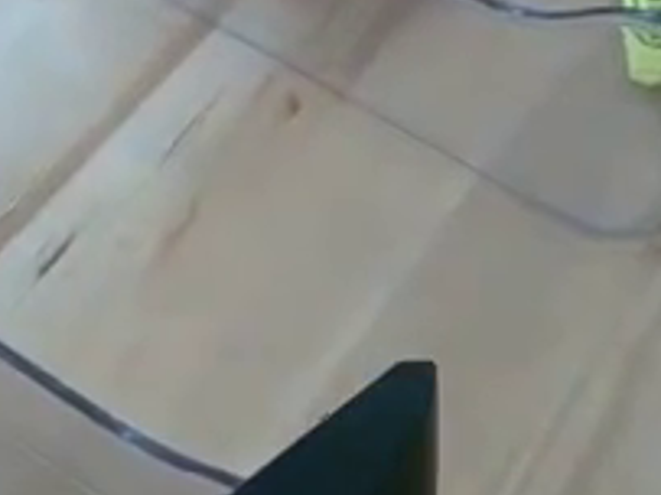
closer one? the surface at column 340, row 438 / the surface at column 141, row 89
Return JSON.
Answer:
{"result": "surface at column 340, row 438"}
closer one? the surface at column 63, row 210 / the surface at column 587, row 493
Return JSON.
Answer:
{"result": "surface at column 587, row 493"}
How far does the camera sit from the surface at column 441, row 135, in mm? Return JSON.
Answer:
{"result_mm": 289}
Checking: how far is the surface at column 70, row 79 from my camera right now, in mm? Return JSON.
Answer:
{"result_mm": 304}
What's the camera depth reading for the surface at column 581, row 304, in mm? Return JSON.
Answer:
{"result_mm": 267}
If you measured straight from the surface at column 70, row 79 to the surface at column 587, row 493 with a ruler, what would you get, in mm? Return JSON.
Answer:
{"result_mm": 178}
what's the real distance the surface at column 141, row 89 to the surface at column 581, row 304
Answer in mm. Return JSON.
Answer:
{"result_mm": 134}
